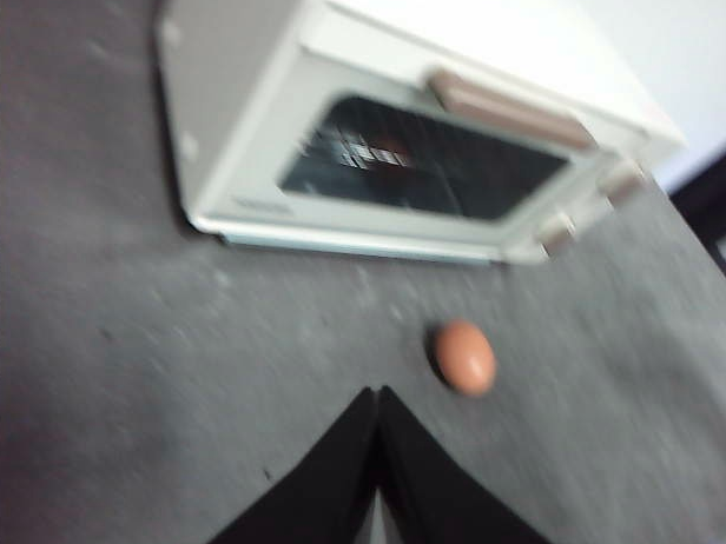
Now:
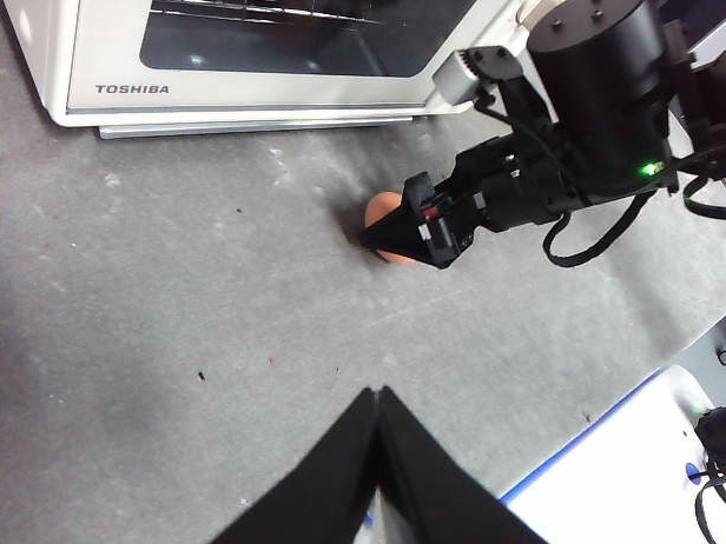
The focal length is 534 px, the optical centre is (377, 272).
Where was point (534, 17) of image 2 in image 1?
[613, 183]
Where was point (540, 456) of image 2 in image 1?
out of view
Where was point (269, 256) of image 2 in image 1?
[345, 367]
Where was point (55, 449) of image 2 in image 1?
[129, 525]
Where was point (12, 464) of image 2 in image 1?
[88, 532]
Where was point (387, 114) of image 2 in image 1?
[465, 252]
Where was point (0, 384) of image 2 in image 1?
[94, 451]
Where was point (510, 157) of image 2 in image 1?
moved
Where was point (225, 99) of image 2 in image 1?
[331, 223]
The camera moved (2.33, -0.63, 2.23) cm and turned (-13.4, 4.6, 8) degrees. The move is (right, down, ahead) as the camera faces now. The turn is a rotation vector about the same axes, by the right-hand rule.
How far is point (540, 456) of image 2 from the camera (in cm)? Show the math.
Same point in image 1: out of view, so can't triangulate
Estimated depth ~ 41.1 cm
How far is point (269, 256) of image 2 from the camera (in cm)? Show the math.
Same point in image 1: (345, 367)
Lens distortion: small
With the camera's turn undone = (345, 367) rotated by (13.4, -4.6, -8) degrees = (307, 248)
Parallax in x = 307 - 269 = 38 px
Pixels from centre = 307 - 377 = -70 px
Depth = (focal length * move right - pixels from centre * move ahead) / parallax = (534 * 2.33 - (-70) * 2.23) / 38 = (1244.22 - (-156.1)) / 38 = 1400.32 / 38 = 36.9 cm
